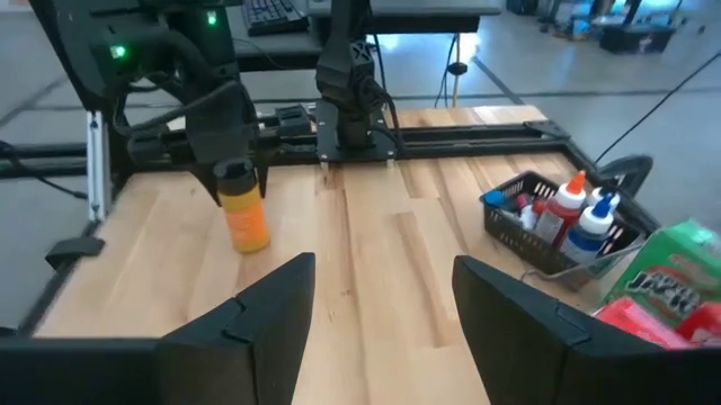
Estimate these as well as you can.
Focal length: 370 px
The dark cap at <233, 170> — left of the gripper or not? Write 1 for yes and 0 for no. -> 1
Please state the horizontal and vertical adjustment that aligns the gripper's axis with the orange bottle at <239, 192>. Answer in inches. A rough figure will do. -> Left by 6 in, down by 3 in.
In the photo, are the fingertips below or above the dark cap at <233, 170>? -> Below.
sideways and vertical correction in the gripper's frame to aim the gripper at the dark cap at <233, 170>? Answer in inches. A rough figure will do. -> Left by 6 in, down by 2 in.
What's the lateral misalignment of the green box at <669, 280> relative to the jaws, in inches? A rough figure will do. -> Right by 11 in.
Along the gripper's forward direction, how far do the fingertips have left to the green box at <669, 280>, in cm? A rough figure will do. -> 18 cm.
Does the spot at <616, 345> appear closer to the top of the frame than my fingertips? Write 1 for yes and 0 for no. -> 0.
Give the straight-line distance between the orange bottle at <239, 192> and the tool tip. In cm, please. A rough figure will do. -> 32 cm.
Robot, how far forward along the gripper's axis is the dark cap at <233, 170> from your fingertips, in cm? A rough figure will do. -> 28 cm.
